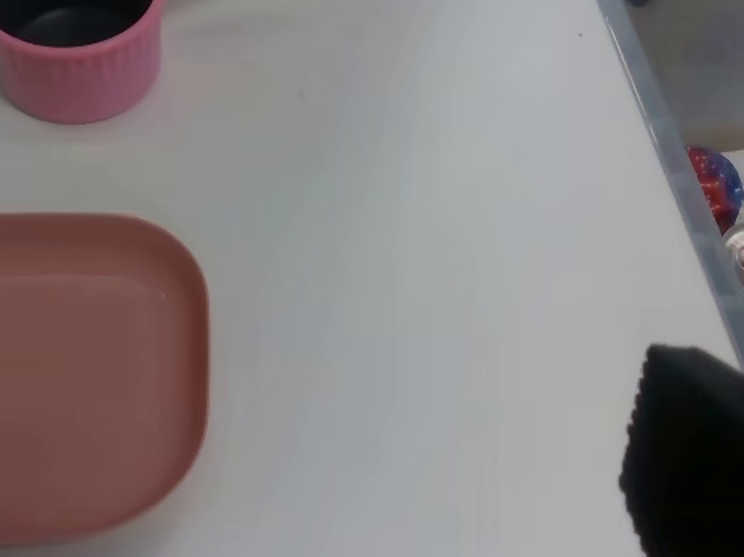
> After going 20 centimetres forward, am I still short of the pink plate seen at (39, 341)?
yes
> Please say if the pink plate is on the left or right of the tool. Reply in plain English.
In the photo, the pink plate is found to the left of the gripper.
